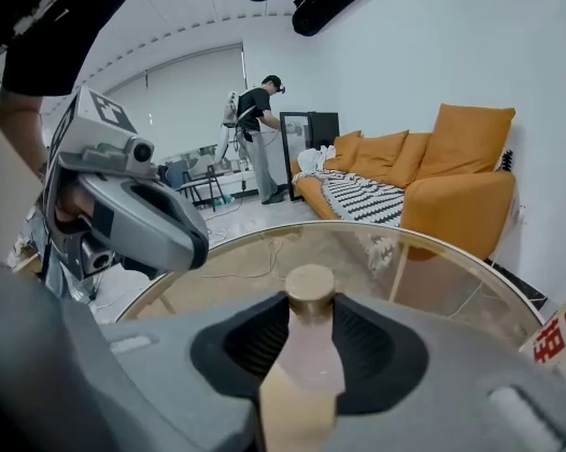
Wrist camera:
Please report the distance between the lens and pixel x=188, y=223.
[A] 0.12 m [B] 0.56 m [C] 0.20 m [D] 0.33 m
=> A
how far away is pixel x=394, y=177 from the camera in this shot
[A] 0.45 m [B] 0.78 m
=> B
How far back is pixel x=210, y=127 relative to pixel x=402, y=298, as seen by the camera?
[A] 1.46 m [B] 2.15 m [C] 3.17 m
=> B
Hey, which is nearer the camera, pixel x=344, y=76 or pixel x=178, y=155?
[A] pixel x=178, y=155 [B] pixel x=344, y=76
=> B
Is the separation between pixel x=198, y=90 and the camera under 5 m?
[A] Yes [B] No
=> A
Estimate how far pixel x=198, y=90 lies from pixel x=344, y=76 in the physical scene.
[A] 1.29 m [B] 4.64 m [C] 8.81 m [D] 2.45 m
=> D
